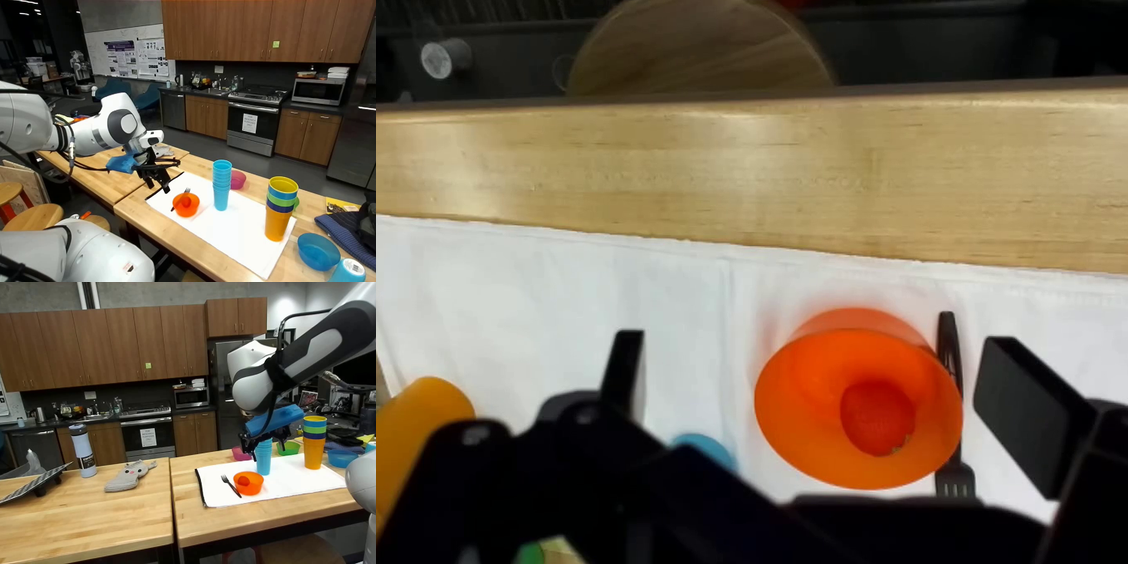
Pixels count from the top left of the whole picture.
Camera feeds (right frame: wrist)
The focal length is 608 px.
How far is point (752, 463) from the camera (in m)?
0.47
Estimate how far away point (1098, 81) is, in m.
0.31
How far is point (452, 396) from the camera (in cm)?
51.2
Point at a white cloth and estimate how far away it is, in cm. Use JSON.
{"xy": [546, 300], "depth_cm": 44.8}
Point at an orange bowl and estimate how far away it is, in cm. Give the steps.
Position in the image: (790, 407)
Opposite edges: (793, 338), (928, 474)
Size in pixels = √((928 − 793)² + (474 − 338)²) = 192 px
Real size ≈ 11.8 cm
Distance = focal length × real size ÷ size in pixels = 608 × 11.8 ÷ 192 = 37.4 cm
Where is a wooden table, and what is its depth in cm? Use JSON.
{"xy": [587, 175], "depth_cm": 39.3}
